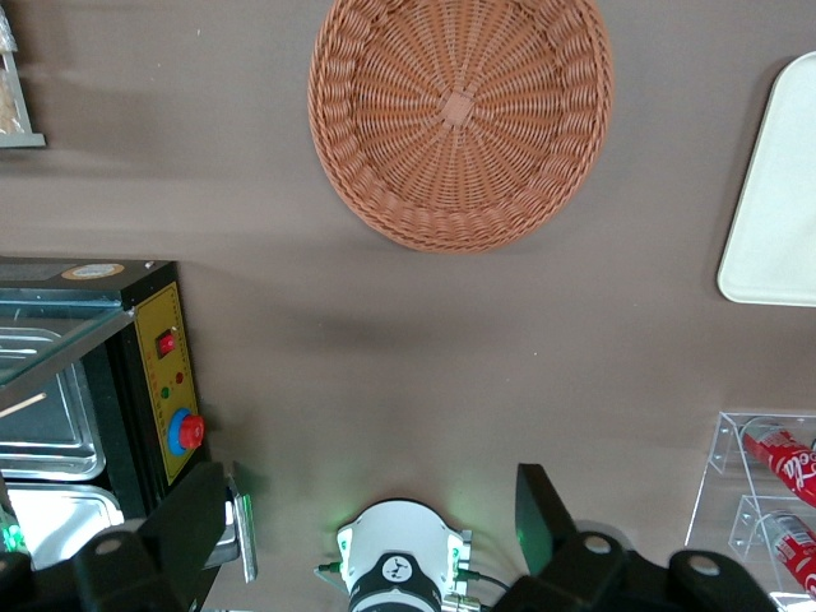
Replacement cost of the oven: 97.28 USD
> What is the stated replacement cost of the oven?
The stated replacement cost of the oven is 97.28 USD.
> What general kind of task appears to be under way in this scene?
Robotic tabletop object manipulation
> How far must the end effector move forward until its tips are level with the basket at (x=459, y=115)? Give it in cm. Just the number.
39.6
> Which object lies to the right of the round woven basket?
A white tray with rounded corners lies to the right of the woven basket.
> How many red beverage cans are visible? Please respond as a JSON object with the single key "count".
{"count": 2}
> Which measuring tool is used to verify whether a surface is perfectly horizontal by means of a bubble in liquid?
A spirit level
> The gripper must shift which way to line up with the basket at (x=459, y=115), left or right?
right
